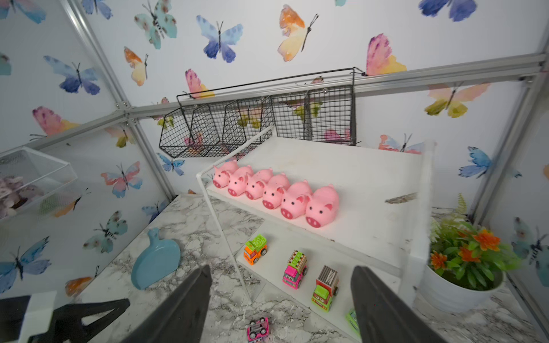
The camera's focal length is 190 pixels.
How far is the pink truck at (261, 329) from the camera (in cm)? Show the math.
Actual size: about 5.2 cm
Opposite edges: (247, 330), (269, 329)
Size in pixels = sqrt((269 - 247)^2 + (330 - 329)^2) = 22 px
Distance from the camera = focal length * actual size / size in pixels = 190 * 5.2 / 22 = 44.9 cm
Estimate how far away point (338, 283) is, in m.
0.330
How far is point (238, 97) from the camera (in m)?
0.596
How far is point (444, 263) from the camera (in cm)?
36.0
